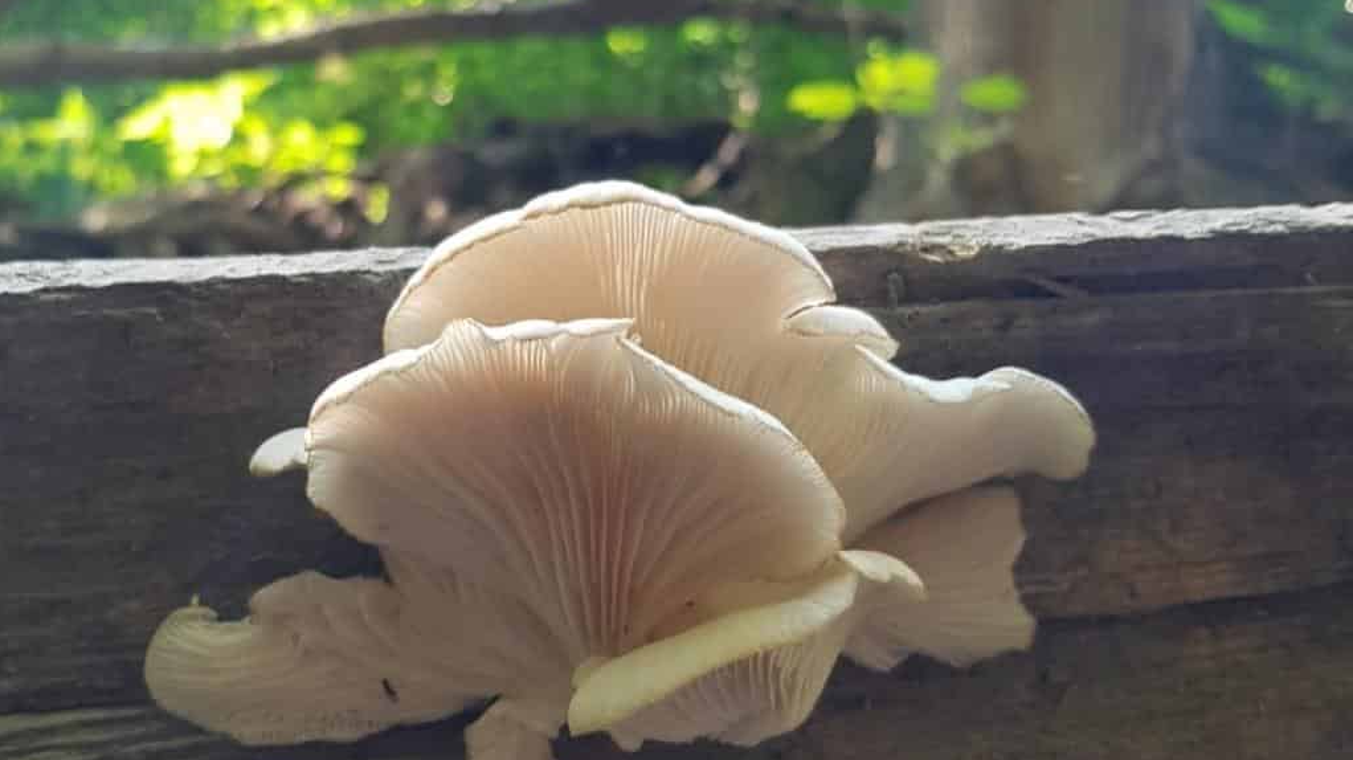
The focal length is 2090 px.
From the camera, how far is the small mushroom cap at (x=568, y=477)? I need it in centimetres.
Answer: Approximately 29.7 centimetres.
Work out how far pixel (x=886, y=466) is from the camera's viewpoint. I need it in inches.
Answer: 12.6 inches.
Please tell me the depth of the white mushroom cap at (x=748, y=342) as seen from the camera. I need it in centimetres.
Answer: About 31.5 centimetres from the camera.
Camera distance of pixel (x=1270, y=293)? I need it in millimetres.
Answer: 370 millimetres, roughly.
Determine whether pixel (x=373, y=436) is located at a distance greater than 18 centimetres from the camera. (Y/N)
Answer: Y
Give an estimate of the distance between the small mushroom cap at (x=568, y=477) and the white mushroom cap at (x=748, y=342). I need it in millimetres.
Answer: It comes to 38 millimetres.
